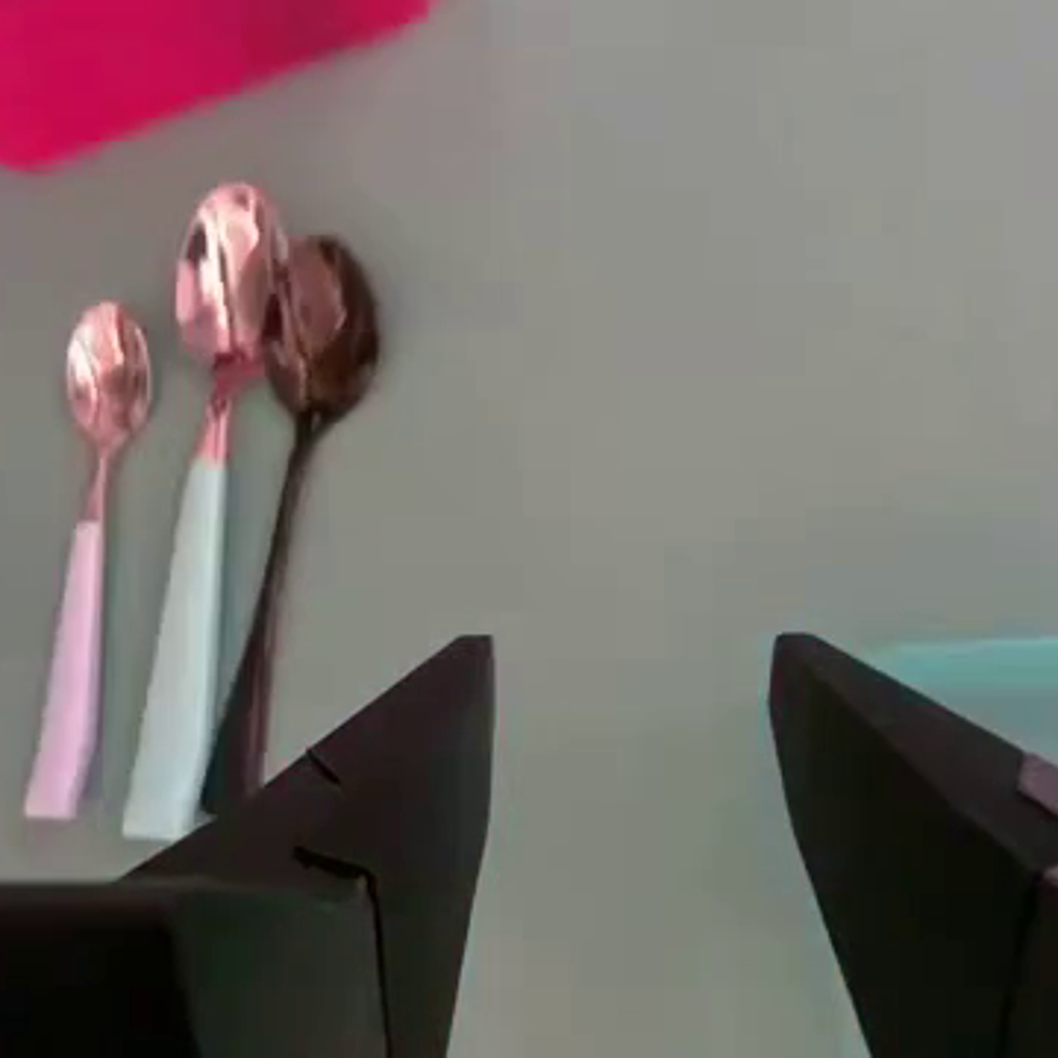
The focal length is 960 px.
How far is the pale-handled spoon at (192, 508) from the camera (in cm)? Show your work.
Actual size ≈ 19.3 cm
Edge pixels: (141, 835), (243, 187)
Apparent size = √((243 - 141)² + (835 - 187)²) = 656 px
Depth = focal length × actual size / apparent size = 960 × 19.3 / 656 = 28.2 cm
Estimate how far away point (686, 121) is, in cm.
28.7
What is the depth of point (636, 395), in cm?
27.4
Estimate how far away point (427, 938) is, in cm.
7.1
